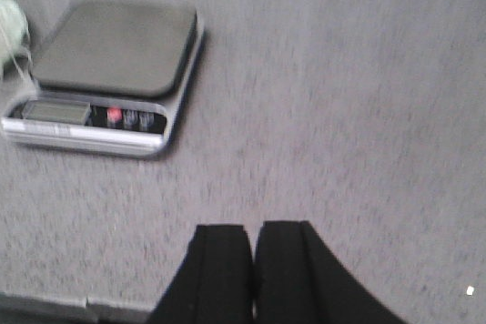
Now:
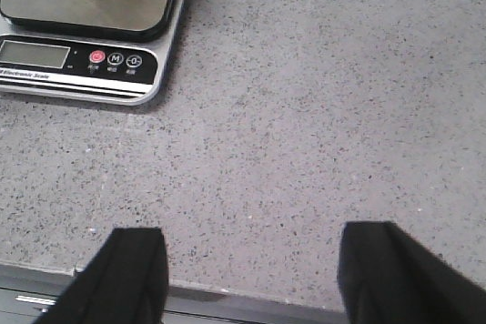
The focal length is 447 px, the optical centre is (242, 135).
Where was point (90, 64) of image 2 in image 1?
[108, 118]
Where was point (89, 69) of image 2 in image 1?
[107, 123]
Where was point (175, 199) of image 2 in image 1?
[180, 236]
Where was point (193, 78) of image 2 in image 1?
[198, 132]
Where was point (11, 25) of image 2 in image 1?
[38, 84]
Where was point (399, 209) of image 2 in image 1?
[386, 246]
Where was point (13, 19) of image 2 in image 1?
[40, 79]
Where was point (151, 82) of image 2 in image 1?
[161, 135]
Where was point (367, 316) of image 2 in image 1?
on the gripper
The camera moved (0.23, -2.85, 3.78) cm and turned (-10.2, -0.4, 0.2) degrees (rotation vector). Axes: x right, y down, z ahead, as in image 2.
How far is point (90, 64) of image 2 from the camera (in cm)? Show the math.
Same point in image 1: (108, 118)
Lens distortion: small
With the camera's turn undone = (108, 118) rotated by (10.2, 0.4, -0.2) degrees = (108, 38)
Parallax in y = 38 − 64 = -26 px
Pixels from centre = 38 − 135 = -97 px
Depth = (focal length × move down − pixels from centre × move ahead) ÷ parallax = (447 × (-2.85) − (-97) × 3.78) ÷ (-26) = (-1273.95 − (-366.66)) ÷ (-26) = -907.29 ÷ (-26) = 34.9 cm
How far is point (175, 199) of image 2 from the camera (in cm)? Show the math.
Same point in image 1: (180, 236)
Lens distortion: small
With the camera's turn undone = (180, 236) rotated by (10.2, 0.4, -0.2) degrees = (185, 155)
Parallax in y = 155 − 199 = -44 px
Pixels from centre = 155 − 135 = 20 px
Depth = (focal length × move down − pixels from centre × move ahead) ÷ parallax = (447 × (-2.85) − 20 × 3.78) ÷ (-44) = (-1273.95 − 75.6) ÷ (-44) = -1349.55 ÷ (-44) = 30.7 cm
